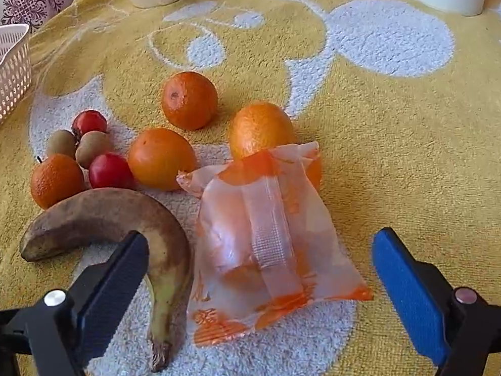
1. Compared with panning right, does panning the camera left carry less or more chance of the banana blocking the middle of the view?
more
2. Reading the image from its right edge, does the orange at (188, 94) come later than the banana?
no
